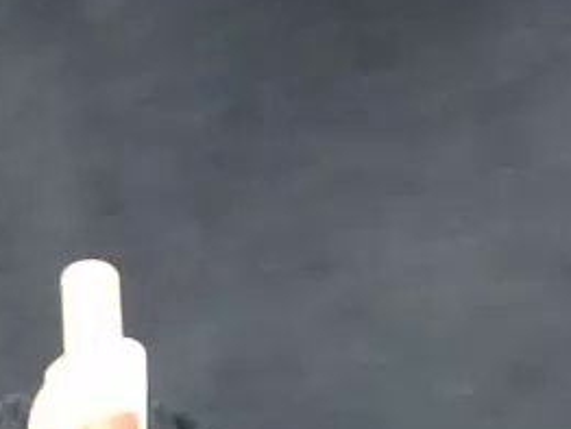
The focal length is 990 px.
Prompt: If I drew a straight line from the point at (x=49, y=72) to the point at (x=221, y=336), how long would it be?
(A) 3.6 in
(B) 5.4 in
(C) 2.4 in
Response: C

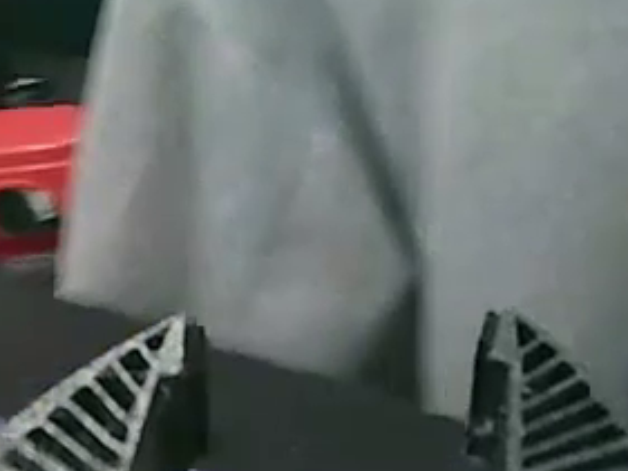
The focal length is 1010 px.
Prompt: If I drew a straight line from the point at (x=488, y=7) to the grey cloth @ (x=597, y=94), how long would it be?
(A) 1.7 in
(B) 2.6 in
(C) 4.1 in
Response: B

